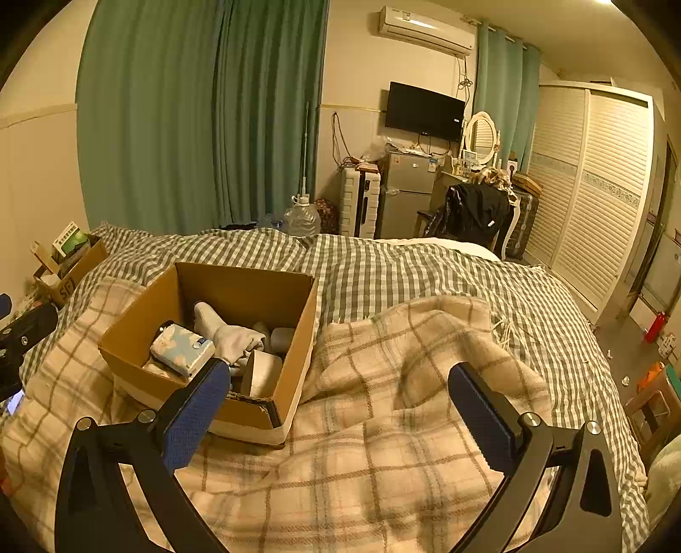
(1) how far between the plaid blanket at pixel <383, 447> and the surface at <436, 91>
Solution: 257.9 cm
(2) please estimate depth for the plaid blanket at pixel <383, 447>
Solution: 20.8 cm
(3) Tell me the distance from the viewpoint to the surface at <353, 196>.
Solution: 186.4 cm
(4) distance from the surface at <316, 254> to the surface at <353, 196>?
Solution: 148.0 cm
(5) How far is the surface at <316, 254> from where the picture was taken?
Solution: 51.7 cm
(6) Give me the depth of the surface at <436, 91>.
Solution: 176.1 cm
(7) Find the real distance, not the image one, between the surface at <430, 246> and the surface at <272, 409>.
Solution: 45.7 cm
